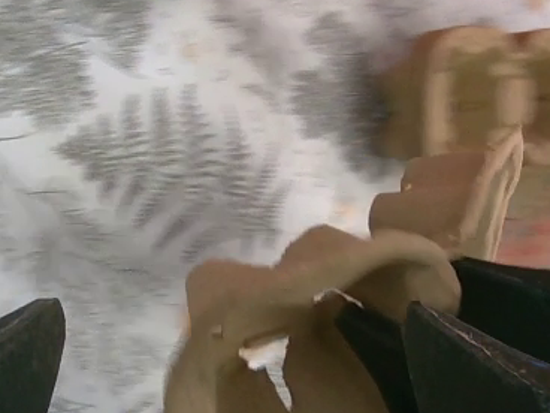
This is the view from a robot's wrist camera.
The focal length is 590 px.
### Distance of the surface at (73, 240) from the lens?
12.0 in

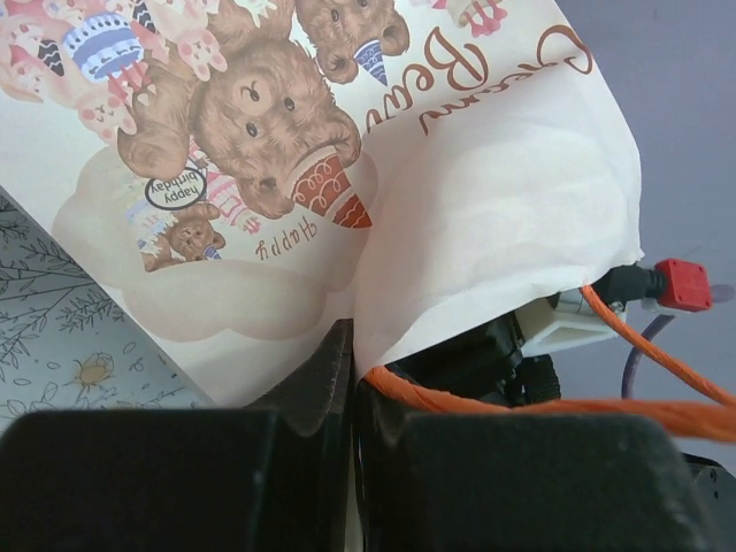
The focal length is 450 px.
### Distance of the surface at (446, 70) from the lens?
6.5 in

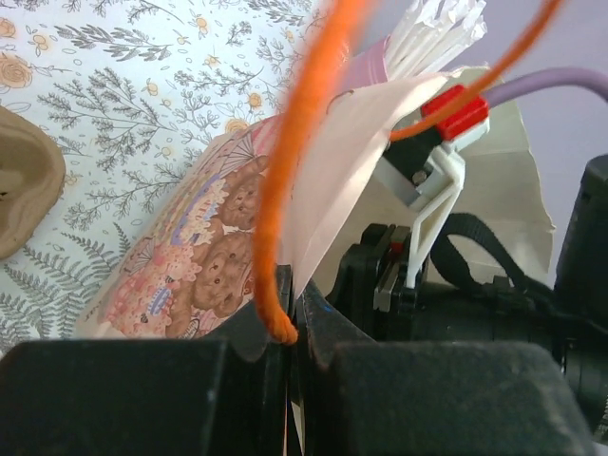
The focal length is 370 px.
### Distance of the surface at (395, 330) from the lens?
6.2 in

